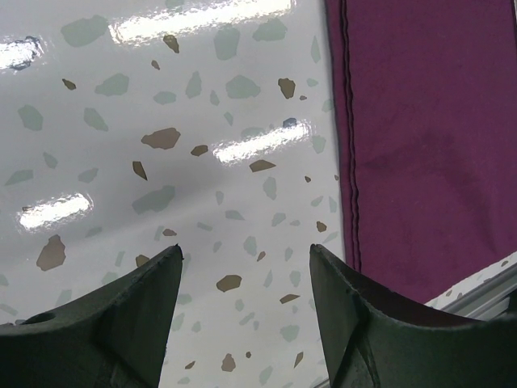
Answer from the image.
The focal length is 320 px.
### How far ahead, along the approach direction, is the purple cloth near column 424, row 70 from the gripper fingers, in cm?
approx. 14.1 centimetres

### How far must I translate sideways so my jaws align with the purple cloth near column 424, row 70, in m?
right 0.128 metres

